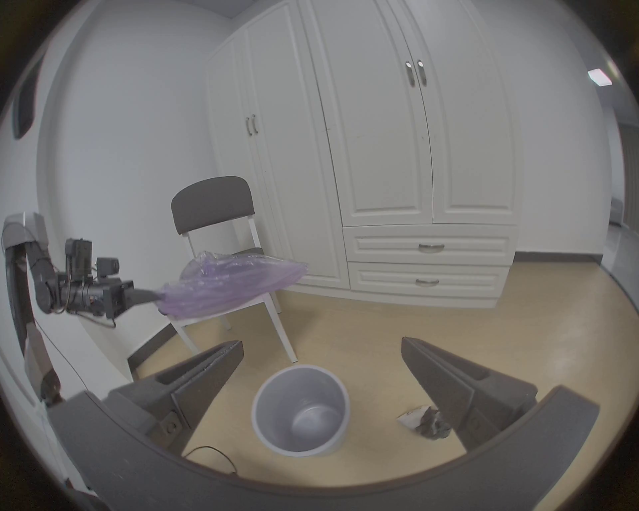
the spot at pixel (227, 248) distance from lens: 132 centimetres.
the spot at pixel (359, 279) camera range: 90 centimetres.
sensor-to-spot at pixel (313, 297) distance: 109 centimetres.
nearer to lens (the spot at pixel (326, 282) / the spot at pixel (319, 231)): The spot at pixel (319, 231).
the spot at pixel (269, 330) camera depth: 87 centimetres.
the spot at pixel (401, 302) z-depth: 86 centimetres.
